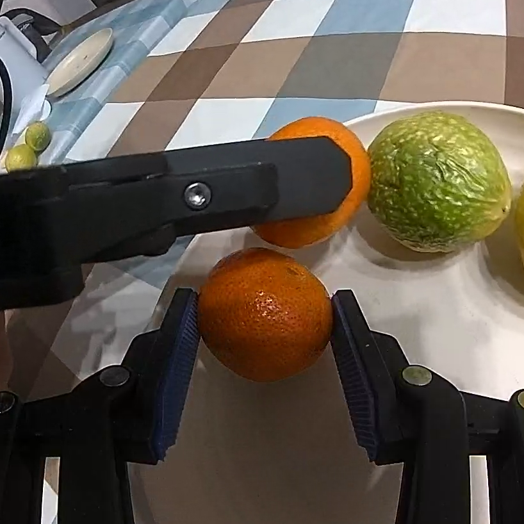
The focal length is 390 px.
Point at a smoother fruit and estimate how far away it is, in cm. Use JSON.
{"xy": [264, 311], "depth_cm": 10.4}
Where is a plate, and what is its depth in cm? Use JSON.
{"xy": [264, 498], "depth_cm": 10.8}
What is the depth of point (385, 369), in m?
0.080
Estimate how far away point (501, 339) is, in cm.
10.3
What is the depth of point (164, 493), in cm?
12.2
